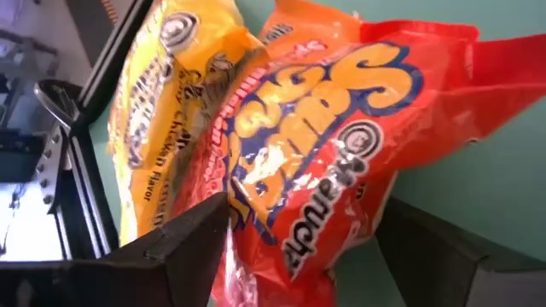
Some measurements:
Estimate the sideways and vertical offset of the packet at [361, 97] from the gripper's line of sight. Answer in centimeters. Digits only. Count right and up as positive. -> (1.3, 4.5)
